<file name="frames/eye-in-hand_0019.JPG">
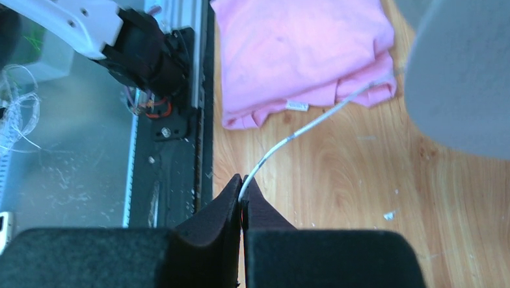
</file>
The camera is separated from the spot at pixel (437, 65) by 76 mm.
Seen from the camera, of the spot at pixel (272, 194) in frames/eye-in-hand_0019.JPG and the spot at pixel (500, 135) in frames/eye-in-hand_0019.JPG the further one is the spot at pixel (272, 194) in frames/eye-in-hand_0019.JPG.
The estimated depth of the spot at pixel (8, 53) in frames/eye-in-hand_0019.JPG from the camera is 582 mm.
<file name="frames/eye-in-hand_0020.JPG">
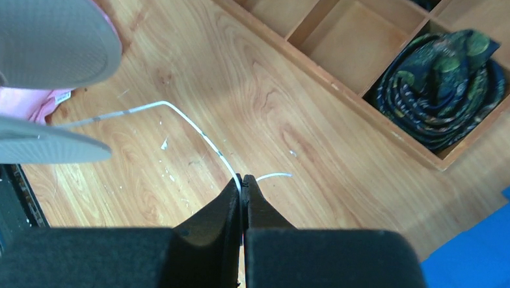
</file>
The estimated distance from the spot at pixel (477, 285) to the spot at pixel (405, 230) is 87 mm.
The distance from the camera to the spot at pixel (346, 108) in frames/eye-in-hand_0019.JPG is 359 mm.
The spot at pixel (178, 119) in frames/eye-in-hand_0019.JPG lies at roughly 443 mm from the camera.
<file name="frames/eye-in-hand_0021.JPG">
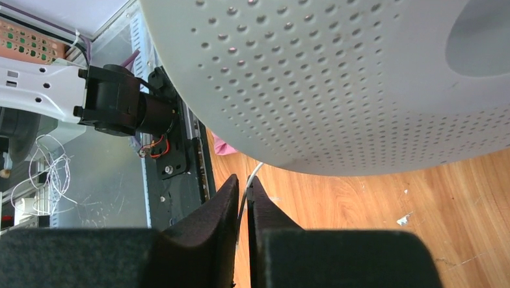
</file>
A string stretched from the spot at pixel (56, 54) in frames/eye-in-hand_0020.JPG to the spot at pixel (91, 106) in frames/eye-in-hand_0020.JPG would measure 252 mm.
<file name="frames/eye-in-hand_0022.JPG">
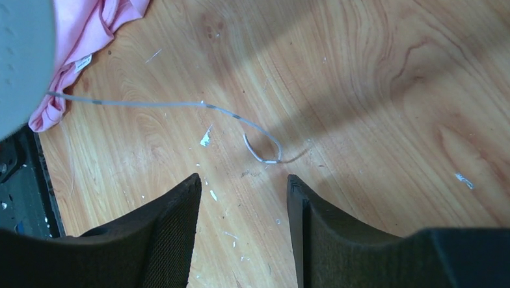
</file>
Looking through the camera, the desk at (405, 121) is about 146 mm away.
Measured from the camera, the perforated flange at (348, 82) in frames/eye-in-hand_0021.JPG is 80 mm away.
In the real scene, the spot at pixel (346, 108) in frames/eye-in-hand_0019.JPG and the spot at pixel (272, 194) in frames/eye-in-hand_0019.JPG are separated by 147 mm, point to point.
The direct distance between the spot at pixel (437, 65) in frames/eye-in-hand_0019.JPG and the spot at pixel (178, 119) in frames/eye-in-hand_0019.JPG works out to 405 mm.
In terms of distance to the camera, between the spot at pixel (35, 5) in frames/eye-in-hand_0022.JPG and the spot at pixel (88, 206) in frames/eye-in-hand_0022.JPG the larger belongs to the spot at pixel (88, 206) in frames/eye-in-hand_0022.JPG.
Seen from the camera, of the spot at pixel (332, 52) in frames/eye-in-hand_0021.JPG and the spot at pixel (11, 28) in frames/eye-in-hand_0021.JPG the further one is the spot at pixel (11, 28) in frames/eye-in-hand_0021.JPG.
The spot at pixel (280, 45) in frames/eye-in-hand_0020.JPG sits 259 mm from the camera.
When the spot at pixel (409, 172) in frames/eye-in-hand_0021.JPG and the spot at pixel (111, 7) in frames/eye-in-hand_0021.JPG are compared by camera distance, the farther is the spot at pixel (111, 7) in frames/eye-in-hand_0021.JPG.
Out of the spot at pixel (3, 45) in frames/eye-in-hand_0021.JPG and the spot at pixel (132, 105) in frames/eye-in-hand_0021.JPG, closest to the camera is the spot at pixel (132, 105) in frames/eye-in-hand_0021.JPG.
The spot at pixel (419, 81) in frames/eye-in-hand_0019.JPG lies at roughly 83 mm from the camera.
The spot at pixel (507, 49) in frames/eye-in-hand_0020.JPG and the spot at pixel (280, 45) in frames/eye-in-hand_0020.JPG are 199 mm apart.
